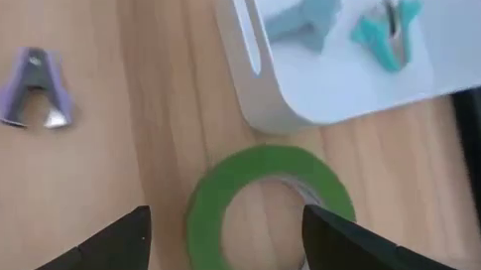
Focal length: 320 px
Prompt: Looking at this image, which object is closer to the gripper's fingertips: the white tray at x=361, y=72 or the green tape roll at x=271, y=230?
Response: The green tape roll

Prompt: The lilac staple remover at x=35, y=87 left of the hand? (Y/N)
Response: Y

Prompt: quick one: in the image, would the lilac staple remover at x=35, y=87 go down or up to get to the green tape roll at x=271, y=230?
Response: Down

